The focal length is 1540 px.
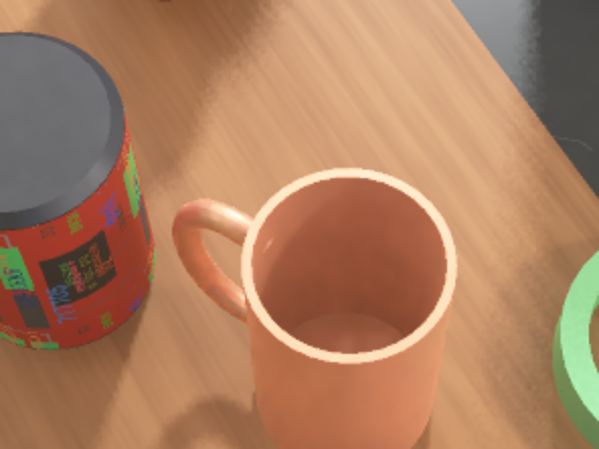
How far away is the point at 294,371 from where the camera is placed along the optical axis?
0.485m

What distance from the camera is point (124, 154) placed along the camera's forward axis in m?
0.515

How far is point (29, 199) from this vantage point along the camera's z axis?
1.629 ft

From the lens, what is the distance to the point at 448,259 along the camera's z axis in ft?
1.577

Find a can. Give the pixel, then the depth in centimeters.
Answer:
(29, 187), 49.9 centimeters

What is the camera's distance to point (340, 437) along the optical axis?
1.736 ft

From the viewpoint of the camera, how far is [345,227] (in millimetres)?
527
